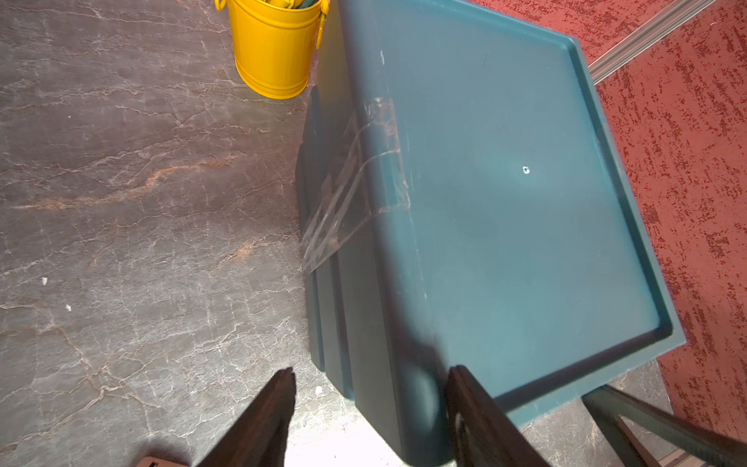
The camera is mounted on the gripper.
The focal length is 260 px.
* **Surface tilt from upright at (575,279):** 89 degrees
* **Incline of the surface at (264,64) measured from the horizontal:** 88 degrees
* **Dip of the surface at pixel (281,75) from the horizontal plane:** 89 degrees
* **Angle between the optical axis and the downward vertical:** 26 degrees
